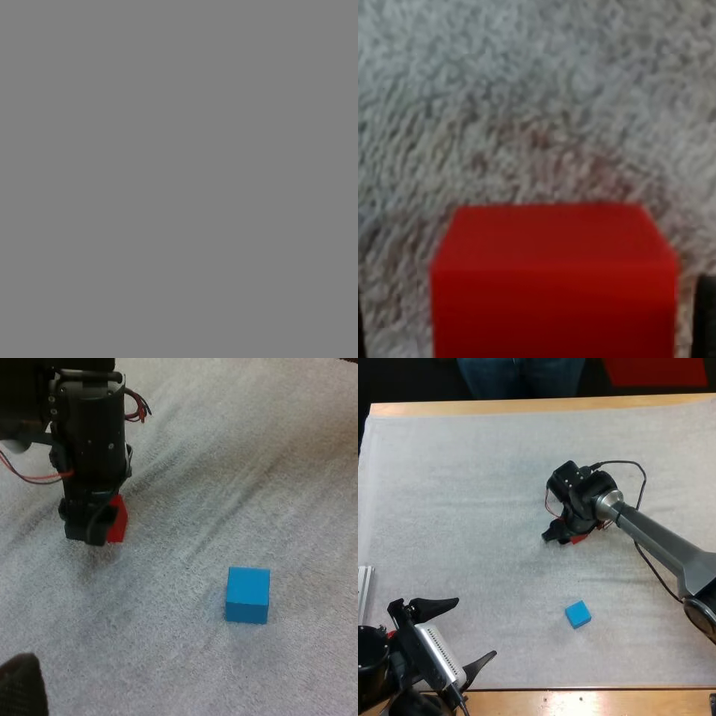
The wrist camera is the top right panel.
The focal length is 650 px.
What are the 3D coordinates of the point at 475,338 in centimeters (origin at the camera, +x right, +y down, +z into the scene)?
(-1.0, 2.6, 10.5)

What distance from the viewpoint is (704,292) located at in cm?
11.4

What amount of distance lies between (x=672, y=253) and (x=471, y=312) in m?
0.034

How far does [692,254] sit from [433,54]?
6.9 cm

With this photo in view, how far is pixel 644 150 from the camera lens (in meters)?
0.137

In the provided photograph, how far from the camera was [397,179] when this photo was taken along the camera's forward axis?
136 mm

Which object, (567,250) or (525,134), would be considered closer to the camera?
(567,250)

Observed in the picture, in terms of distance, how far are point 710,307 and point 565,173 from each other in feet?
0.136

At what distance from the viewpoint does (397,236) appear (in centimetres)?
13.8

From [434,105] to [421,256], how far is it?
3.3 centimetres

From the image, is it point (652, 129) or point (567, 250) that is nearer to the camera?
point (567, 250)

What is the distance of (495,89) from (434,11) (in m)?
0.020

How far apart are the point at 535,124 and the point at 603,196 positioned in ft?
0.069

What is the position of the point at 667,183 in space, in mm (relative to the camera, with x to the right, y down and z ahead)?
(27, 1, 139)

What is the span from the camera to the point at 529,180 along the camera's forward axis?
0.450 feet

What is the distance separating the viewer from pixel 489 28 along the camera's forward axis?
0.428 ft

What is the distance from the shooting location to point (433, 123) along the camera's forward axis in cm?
13.4

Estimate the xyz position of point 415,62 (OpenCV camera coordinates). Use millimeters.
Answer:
(-25, -24, 131)

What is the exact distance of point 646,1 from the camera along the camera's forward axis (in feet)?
0.430

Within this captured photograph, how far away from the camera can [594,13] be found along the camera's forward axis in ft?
0.430
